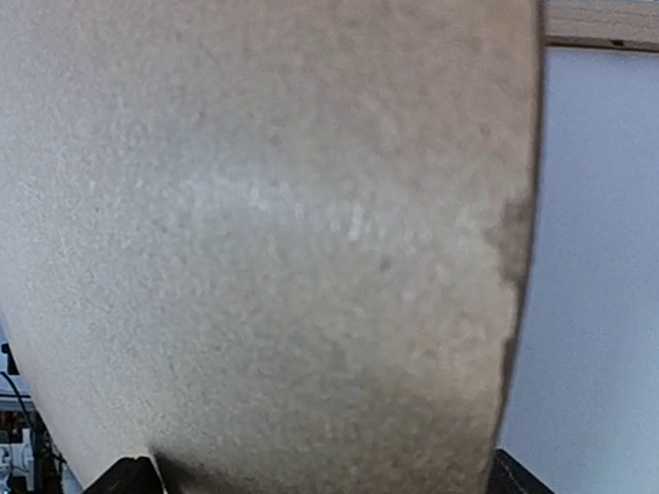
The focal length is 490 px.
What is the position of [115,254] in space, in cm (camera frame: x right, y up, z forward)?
(-4.4, -0.2, 9.3)

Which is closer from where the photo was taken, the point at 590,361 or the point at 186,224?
the point at 186,224

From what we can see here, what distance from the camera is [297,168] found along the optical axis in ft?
0.200

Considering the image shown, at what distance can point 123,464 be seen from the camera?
0.085 metres

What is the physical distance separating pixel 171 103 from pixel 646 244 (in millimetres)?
167

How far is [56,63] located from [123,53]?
33 mm

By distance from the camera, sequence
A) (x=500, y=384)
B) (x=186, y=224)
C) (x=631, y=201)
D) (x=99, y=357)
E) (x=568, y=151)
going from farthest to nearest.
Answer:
(x=568, y=151)
(x=631, y=201)
(x=99, y=357)
(x=186, y=224)
(x=500, y=384)

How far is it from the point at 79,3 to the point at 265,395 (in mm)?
87

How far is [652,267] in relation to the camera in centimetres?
15.3

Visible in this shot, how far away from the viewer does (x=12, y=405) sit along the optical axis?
0.808 meters

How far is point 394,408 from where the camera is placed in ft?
0.202

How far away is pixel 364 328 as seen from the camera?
0.061m

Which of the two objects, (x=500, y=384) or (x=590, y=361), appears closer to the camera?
(x=500, y=384)

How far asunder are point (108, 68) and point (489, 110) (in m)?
0.071

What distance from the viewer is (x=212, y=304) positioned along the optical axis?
0.077 metres

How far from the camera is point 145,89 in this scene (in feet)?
0.247

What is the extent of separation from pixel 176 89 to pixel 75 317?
79 millimetres

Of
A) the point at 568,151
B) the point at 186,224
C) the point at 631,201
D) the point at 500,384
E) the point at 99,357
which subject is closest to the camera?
the point at 500,384

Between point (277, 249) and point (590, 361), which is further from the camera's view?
point (590, 361)

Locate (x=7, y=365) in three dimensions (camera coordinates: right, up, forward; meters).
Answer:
(-0.438, -0.167, 0.557)

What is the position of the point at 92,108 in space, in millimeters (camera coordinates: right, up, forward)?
(-48, 28, 88)

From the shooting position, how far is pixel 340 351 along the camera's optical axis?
64 mm

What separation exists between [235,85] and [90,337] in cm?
8.3
